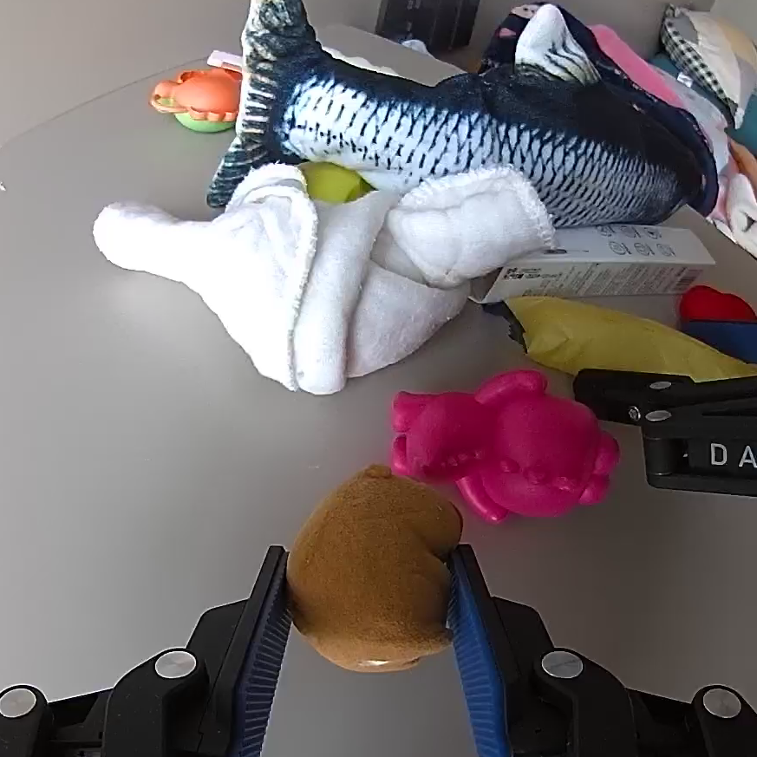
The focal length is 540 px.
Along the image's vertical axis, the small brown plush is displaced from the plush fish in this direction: down.
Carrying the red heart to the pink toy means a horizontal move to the left in the frame.
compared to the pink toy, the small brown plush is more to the left in this shot.
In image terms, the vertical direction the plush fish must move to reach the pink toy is down.
